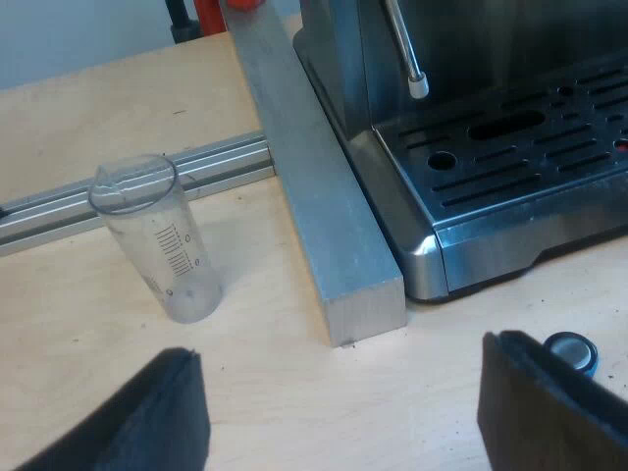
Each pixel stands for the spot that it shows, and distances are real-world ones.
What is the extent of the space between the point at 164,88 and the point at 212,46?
88mm

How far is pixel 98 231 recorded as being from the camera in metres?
0.50

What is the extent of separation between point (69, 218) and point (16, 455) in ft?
0.66

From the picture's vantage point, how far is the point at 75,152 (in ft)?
1.89

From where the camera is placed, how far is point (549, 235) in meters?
0.38

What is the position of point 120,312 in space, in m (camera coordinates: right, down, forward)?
(-0.146, 0.045, 0.432)

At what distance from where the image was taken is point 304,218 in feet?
1.31

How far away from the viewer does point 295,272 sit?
43.3 cm

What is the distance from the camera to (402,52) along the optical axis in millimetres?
401

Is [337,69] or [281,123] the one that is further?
[281,123]

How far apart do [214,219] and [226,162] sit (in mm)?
50

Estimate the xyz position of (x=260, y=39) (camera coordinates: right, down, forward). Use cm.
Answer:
(-6.0, -20.5, 58.1)

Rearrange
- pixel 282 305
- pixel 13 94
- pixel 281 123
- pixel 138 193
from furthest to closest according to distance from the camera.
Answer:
pixel 13 94 > pixel 281 123 > pixel 282 305 > pixel 138 193

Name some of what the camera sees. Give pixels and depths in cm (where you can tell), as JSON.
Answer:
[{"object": "clear measuring glass", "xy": [158, 240]}, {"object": "slotted rail", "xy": [228, 163], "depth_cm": 49.9}, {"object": "espresso machine", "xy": [471, 128], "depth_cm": 42.6}, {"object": "thick aluminium bar", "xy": [314, 186], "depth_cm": 42.0}]

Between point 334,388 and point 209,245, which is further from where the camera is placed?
point 209,245

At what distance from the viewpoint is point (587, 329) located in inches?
14.46

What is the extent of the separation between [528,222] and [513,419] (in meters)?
0.29

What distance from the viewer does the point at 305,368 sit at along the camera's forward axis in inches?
14.87
